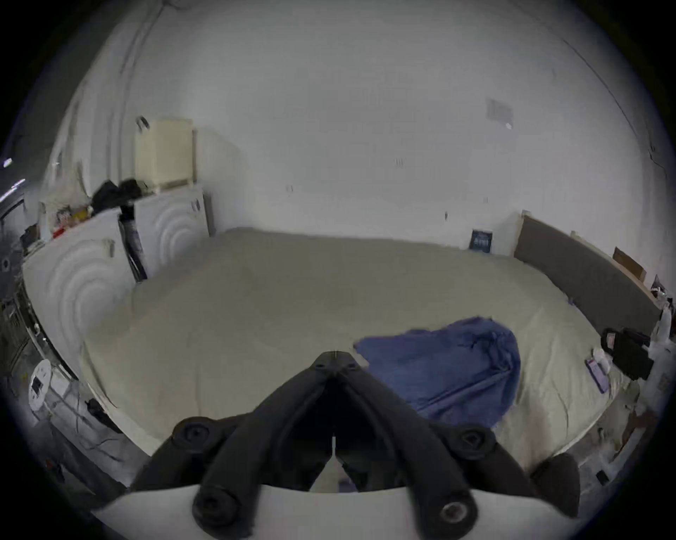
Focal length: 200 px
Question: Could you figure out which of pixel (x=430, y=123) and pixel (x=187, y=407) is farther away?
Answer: Pixel (x=430, y=123)

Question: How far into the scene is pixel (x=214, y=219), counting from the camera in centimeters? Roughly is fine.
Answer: 127 cm

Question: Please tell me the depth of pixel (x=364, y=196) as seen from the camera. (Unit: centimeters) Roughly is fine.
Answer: 111 cm

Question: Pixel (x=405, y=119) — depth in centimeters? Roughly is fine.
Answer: 87 cm

